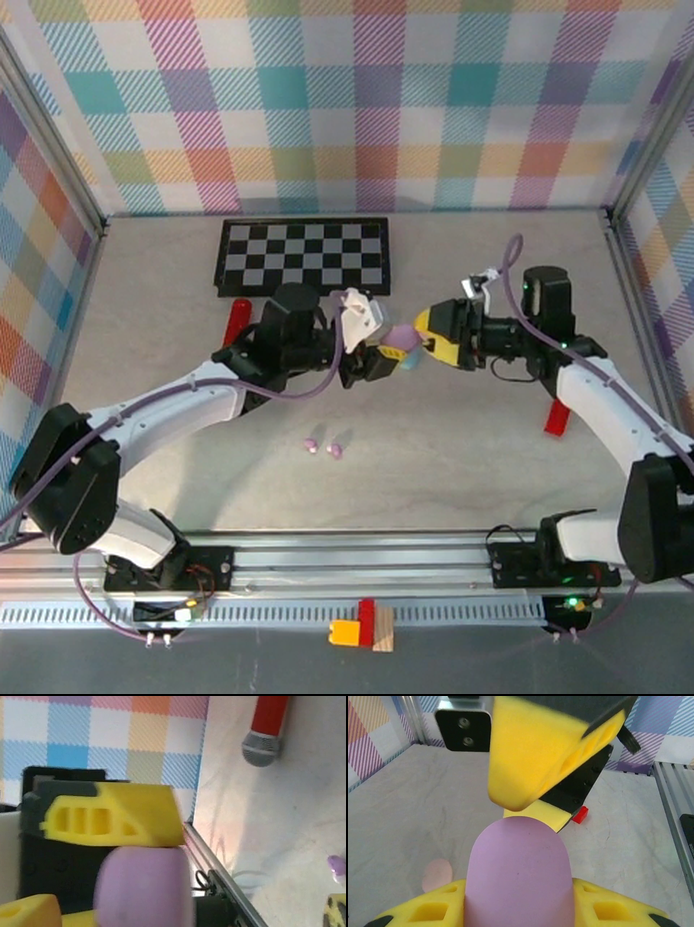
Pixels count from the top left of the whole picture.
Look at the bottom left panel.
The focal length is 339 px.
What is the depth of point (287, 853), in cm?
43.4
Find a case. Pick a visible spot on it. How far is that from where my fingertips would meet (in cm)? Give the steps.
Where the fingertips would meet: at (191, 912), depth ≈ 9.3 cm
Case: at (144, 913), depth ≈ 9.7 cm
Forward = object depth − fingertip depth = 9.7 − 9.3 = 0.4 cm
Right of the fingertips ≈ -1.4 cm
Down from the fingertips ≈ 0.2 cm
Straight-line distance = √(forward² + right² + down²) = √(0.4² + (-1.4)² + 0.2²) = 1.5 cm
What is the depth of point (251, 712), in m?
0.546
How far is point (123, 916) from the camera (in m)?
0.097
